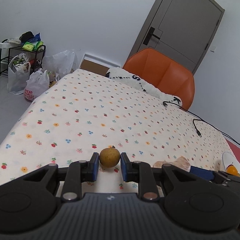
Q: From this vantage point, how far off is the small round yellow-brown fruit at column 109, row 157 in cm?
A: 14.2
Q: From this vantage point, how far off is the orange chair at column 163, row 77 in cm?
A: 82.5
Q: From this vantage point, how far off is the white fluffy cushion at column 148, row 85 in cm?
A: 75.4
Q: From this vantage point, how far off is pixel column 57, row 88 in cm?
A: 26.2
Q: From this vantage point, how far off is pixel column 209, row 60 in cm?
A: 130.5
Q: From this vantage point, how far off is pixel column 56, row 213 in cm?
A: 4.4
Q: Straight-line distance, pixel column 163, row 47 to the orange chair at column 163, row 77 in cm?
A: 84.6
